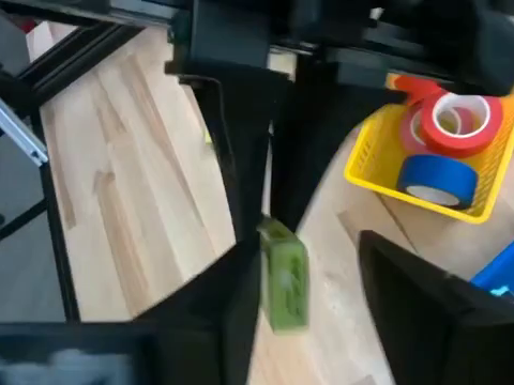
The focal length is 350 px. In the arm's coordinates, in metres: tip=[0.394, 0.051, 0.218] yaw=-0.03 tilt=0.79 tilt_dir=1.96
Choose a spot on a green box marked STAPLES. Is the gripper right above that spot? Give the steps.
Green box marked STAPLES: pixel (285, 263)
Where the gripper would land: (395, 294)
Error right in the image ≈ -0.010 m
Error up in the image ≈ -0.004 m
Image right, in the arm's axes = (cos(yaw), sin(yaw)) = (cos(-0.03), sin(-0.03)) = (1.000, -0.030)
Image up, in the arm's axes = (-sin(yaw), cos(yaw)) = (0.030, 1.000)
Move = error right × image right + error up × image up = -0.010 × (1.000, -0.030) + (-0.004) × (0.030, 1.000) = (-0.010, -0.004) m
New position = tip + move = (0.394, 0.051) + (-0.010, -0.004) = (0.384, 0.047) m
Length of the move = √((-0.010)² + (-0.004)²) = 0.011 m
Lined up (within 0.02 m)? 0.011 < 0.02, so yes
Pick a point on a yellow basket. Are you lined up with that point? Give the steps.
Yellow basket: pixel (378, 155)
Where the gripper would land: (395, 294)
Error right in the image ≈ -0.002 m
Error up in the image ≈ 0.125 m
Image right, in the arm's axes = (cos(yaw), sin(yaw)) = (cos(-0.03), sin(-0.03)) = (1.000, -0.030)
Image up, in the arm's axes = (-sin(yaw), cos(yaw)) = (0.030, 1.000)
Move = error right × image right + error up × image up = -0.002 × (1.000, -0.030) + 0.125 × (0.030, 1.000) = (0.002, 0.125) m
New position = tip + move = (0.394, 0.051) + (0.002, 0.125) = (0.396, 0.176) m
Length of the move = √(0.002² + 0.125²) = 0.125 m
Lined up (within 0.02 m)? 0.125 ≥ 0.02, so no
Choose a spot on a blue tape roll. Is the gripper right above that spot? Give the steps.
Blue tape roll: pixel (438, 180)
Where the gripper would land: (395, 294)
Error right in the image ≈ 0.046 m
Error up in the image ≈ 0.078 m
Image right, in the arm's axes = (cos(yaw), sin(yaw)) = (cos(-0.03), sin(-0.03)) = (1.000, -0.030)
Image up, in the arm's axes = (-sin(yaw), cos(yaw)) = (0.030, 1.000)
Move = error right × image right + error up × image up = 0.046 × (1.000, -0.030) + 0.078 × (0.030, 1.000) = (0.048, 0.077) m
New position = tip + move = (0.394, 0.051) + (0.048, 0.077) = (0.442, 0.128) m
Length of the move = √(0.048² + 0.077²) = 0.091 m
Lined up (within 0.02 m)? 0.091 ≥ 0.02, so no
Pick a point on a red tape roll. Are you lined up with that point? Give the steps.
Red tape roll: pixel (462, 144)
Where the gripper would land: (395, 294)
Error right in the image ≈ 0.067 m
Error up in the image ≈ 0.109 m
Image right, in the arm's axes = (cos(yaw), sin(yaw)) = (cos(-0.03), sin(-0.03)) = (1.000, -0.030)
Image up, in the arm's axes = (-sin(yaw), cos(yaw)) = (0.030, 1.000)
Move = error right × image right + error up × image up = 0.067 × (1.000, -0.030) + 0.109 × (0.030, 1.000) = (0.070, 0.107) m
New position = tip + move = (0.394, 0.051) + (0.070, 0.107) = (0.464, 0.158) m
Length of the move = √(0.070² + 0.107²) = 0.128 m
Lined up (within 0.02 m)? 0.128 ≥ 0.02, so no
